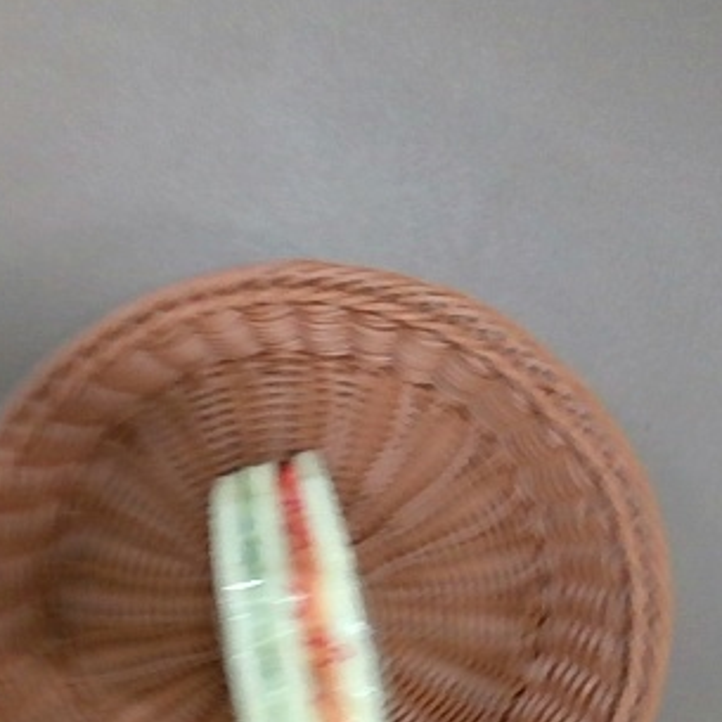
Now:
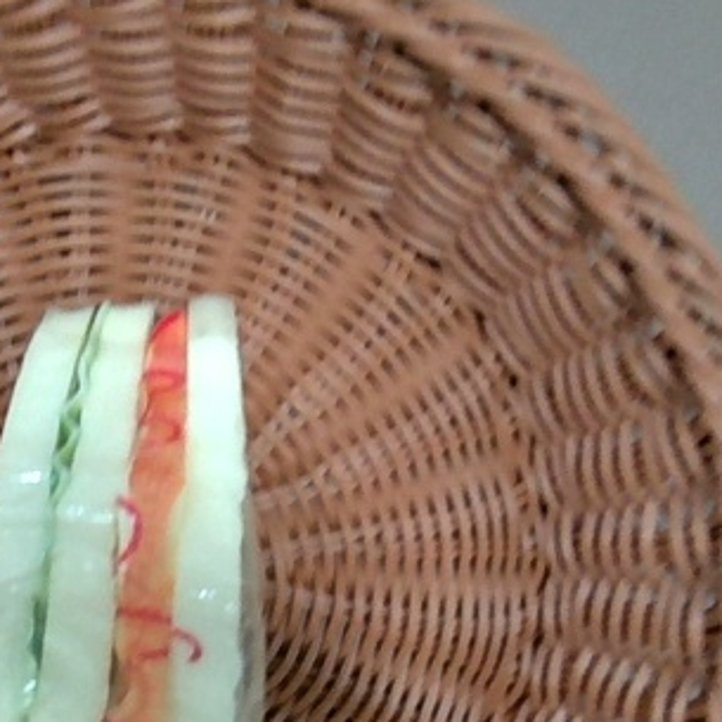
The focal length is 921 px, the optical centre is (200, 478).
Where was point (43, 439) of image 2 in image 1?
[242, 560]
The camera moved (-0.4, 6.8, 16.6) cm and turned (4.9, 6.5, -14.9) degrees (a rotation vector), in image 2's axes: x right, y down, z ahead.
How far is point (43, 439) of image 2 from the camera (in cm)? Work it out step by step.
Match in image 1: (242, 560)
Lens distortion: small
Corrected for the turn = (242, 560) rotated by (-4.9, -6.5, 14.9) degrees = (105, 634)
Disparity in y = 634 − 439 = 195 px
Pixels from centre = 634 − 478 = 156 px
Depth = (focal length × move down − pixels from centre × move ahead) / disparity = (921 × 6.8 − 156 × 16.6) / 195 = (6262.8 − 2589.6) / 195 = 3673.2 / 195 = 18.8 cm
